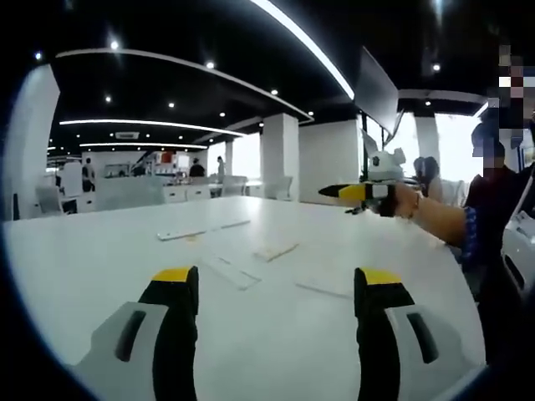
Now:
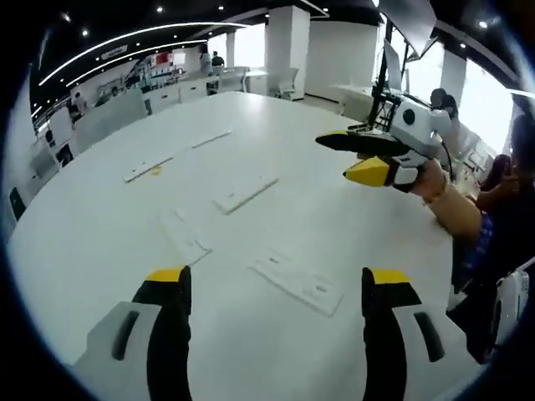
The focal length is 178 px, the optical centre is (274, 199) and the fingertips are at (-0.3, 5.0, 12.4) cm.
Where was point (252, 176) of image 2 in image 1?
[280, 241]
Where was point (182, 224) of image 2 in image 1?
[229, 265]
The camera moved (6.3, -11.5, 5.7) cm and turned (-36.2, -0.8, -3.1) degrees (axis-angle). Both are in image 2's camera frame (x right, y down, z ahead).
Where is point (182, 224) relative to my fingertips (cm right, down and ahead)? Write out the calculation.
Same point in image 1: (229, 265)
Lens distortion: small
With the camera's turn undone = (229, 265) rotated by (36.2, 0.8, 3.1) degrees = (232, 146)
Shift in y = 146 - 224 = -78 px
Pixels from centre = 146 - 199 = -53 px
Depth = (focal length * move down - pixels from centre * move ahead) / shift = (178 * (-11.5) - (-53) * 5.7) / (-78) = (-2047 - (-302.1)) / (-78) = -1744.9 / (-78) = 22.4 cm
Right of the camera ~ -12.9 cm
Down from the camera ~ 3.5 cm
From the fingertips = (right, down, depth) - fingertips = (-12.9, 3.5, 22.4) - (-0.3, 5.0, 12.4) = (-12.6, -1.5, 10.0) cm
Would the fingertips close on that exact spot? no
